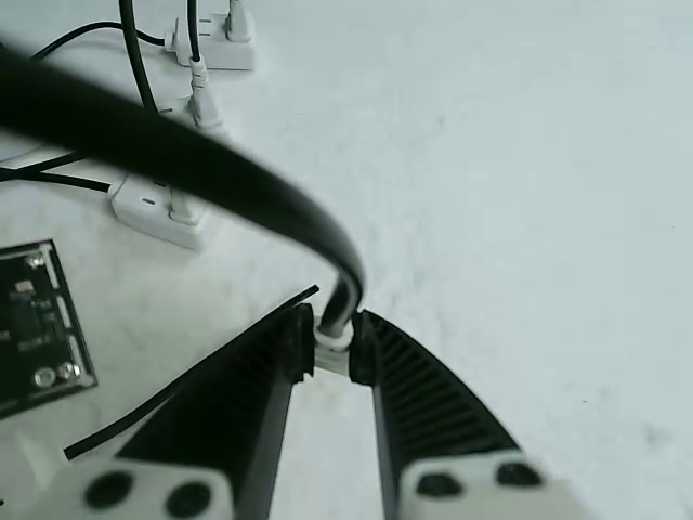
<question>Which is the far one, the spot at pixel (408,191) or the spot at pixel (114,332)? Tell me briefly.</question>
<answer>Looks like the spot at pixel (408,191).</answer>
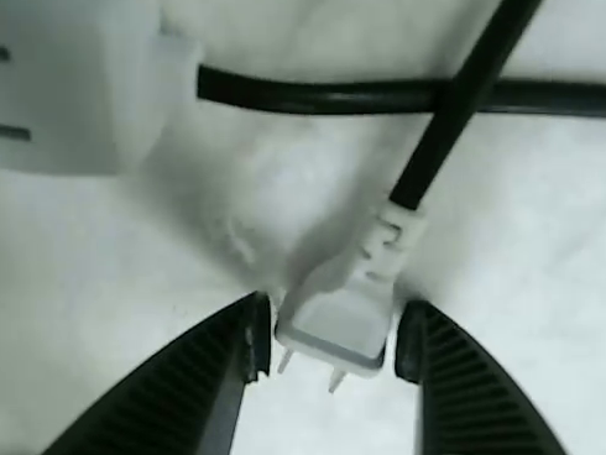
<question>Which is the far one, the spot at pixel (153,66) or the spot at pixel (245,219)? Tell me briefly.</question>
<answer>Looks like the spot at pixel (245,219).</answer>
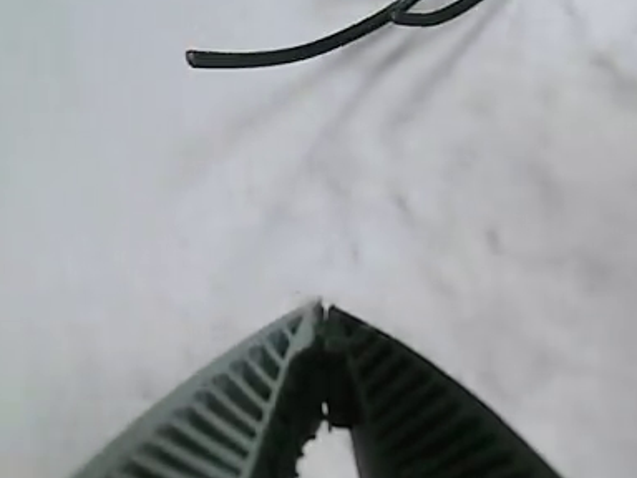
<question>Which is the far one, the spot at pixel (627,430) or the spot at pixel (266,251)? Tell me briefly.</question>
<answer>Looks like the spot at pixel (266,251).</answer>
